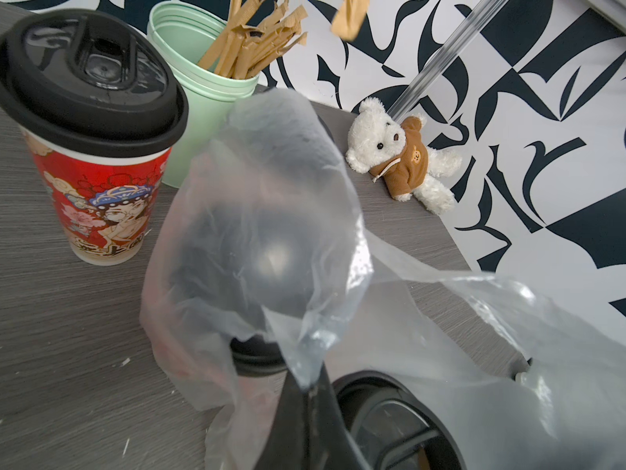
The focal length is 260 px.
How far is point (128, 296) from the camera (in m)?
0.25
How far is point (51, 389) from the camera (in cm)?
19.5
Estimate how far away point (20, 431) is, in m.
0.18
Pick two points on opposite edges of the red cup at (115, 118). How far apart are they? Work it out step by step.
True span ≈ 8.9 cm
Opposite edges: (34, 160), (180, 85)
Apparent span = sqrt((180 - 34)^2 + (160 - 85)^2) = 164 px
